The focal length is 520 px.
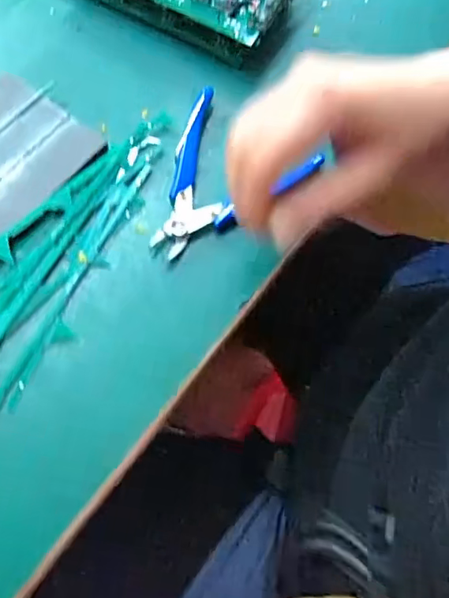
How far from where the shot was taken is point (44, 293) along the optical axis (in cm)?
32.4

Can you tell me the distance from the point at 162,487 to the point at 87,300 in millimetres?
240

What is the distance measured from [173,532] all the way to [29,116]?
368 millimetres

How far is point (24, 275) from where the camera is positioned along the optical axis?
32.4 cm

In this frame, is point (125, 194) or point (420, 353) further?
point (420, 353)

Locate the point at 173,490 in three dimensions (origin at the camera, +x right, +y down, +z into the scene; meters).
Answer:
(-0.047, 0.162, 0.505)

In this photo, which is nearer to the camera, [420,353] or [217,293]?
[217,293]

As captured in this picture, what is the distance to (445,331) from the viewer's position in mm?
394

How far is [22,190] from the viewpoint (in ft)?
1.10

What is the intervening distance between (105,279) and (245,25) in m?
0.21

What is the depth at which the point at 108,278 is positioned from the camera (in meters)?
0.34

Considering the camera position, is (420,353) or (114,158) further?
(420,353)

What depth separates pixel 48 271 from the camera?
1.073ft

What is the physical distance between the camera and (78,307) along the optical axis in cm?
32.7

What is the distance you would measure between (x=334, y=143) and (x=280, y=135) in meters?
0.03

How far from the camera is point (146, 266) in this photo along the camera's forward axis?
341mm

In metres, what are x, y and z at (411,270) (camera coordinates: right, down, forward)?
(0.179, -0.033, 0.512)

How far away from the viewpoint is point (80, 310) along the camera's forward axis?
328mm

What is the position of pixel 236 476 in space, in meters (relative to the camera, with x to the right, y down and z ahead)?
(0.009, 0.152, 0.511)

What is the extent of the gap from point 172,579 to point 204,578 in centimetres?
4.2

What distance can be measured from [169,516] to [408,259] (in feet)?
1.06
